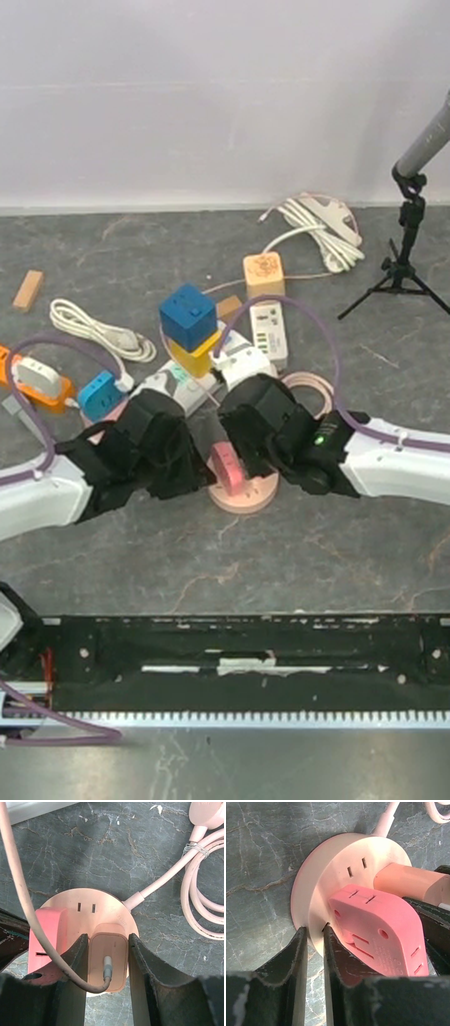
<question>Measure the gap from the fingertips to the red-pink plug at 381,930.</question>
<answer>0.052m</answer>
